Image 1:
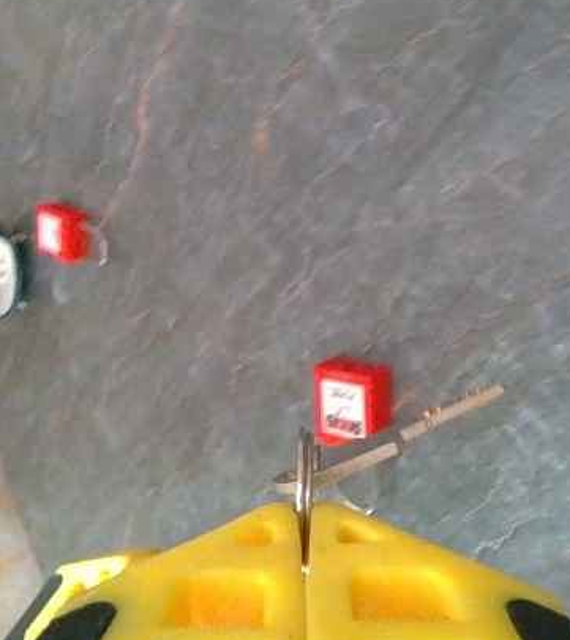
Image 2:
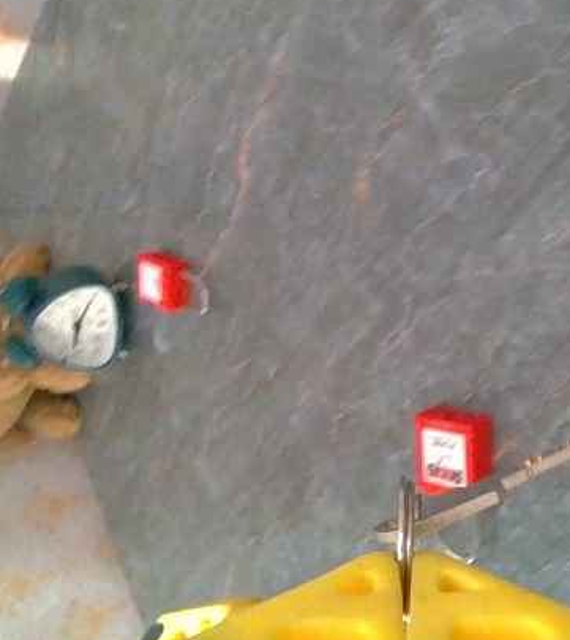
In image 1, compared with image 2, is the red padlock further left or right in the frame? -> left
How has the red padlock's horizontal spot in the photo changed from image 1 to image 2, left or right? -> right
